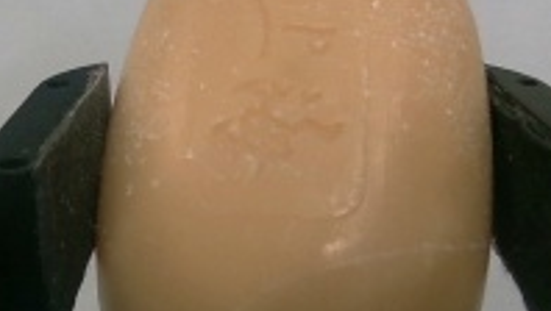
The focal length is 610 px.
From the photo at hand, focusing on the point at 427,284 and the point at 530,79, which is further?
the point at 530,79

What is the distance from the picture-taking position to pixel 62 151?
0.080m

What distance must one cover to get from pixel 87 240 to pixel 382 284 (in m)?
0.044

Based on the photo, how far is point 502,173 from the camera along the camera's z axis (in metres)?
0.095

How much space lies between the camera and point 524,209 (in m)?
0.089

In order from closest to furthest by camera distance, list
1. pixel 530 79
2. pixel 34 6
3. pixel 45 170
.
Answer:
pixel 45 170 → pixel 530 79 → pixel 34 6

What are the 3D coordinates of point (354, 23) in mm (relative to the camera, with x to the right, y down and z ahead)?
(11, -19, 85)

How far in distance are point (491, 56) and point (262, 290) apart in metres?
0.142

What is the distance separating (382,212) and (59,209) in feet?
0.138

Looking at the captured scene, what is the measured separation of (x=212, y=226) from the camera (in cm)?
7.7

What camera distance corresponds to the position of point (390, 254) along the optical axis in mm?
76

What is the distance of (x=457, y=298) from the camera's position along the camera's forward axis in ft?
0.269

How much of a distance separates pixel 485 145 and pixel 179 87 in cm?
4.5

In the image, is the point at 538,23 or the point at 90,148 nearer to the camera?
the point at 90,148

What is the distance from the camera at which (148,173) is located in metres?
0.083

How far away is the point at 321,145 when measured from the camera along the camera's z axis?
0.259ft

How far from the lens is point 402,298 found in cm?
7.7

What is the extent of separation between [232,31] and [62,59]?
0.377 feet

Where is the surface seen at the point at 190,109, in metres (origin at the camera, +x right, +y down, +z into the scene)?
(-0.012, -0.006, 0.083)

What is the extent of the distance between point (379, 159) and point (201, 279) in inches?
1.07

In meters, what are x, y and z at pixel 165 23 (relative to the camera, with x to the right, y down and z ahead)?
(-0.017, -0.020, 0.092)

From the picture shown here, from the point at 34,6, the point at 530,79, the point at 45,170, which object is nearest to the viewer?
the point at 45,170
